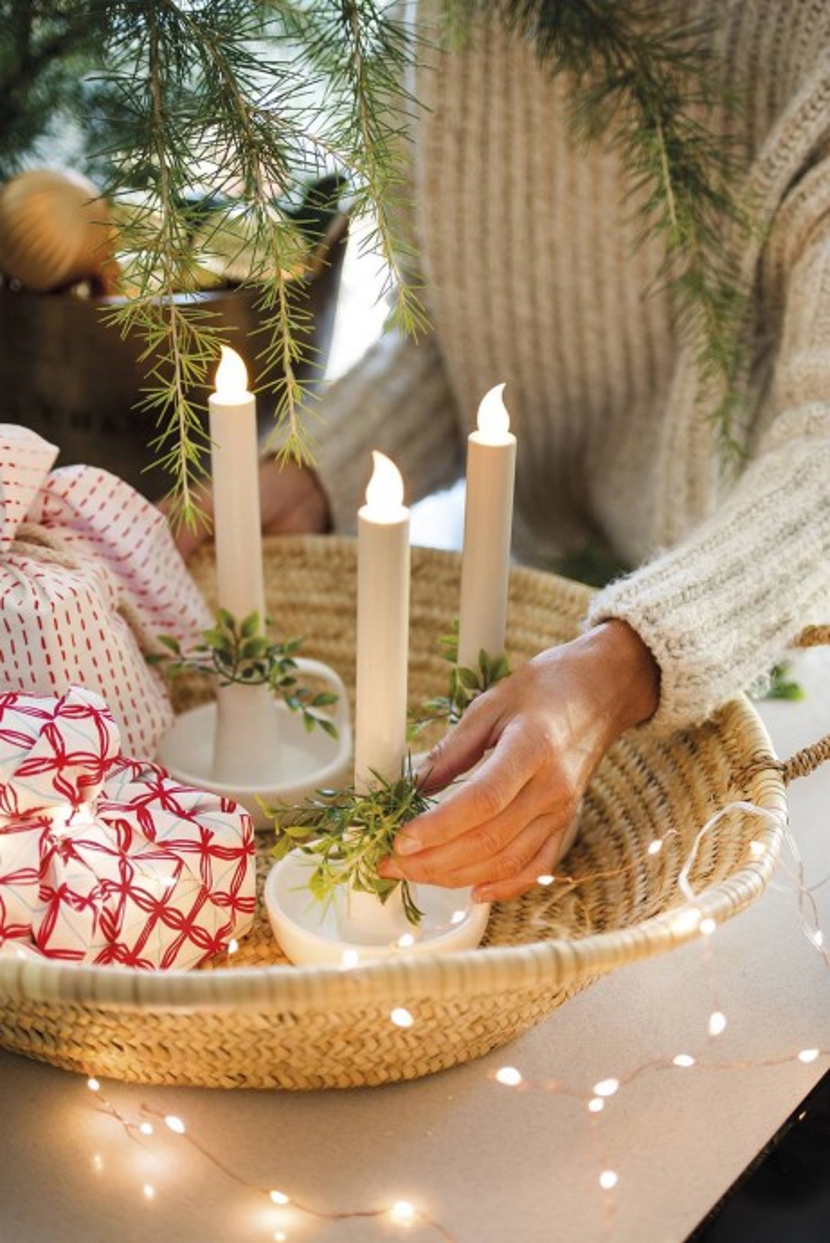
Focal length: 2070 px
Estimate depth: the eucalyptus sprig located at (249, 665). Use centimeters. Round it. ~114 centimeters.
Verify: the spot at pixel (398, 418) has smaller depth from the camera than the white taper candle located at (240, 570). Nope.
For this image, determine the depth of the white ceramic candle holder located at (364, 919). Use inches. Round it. ~39 inches.
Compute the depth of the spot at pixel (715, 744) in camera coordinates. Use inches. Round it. ~42 inches.
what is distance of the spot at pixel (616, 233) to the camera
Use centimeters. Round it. ~138 centimeters.
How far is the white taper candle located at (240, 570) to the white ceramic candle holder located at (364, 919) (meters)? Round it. ~0.23 meters.
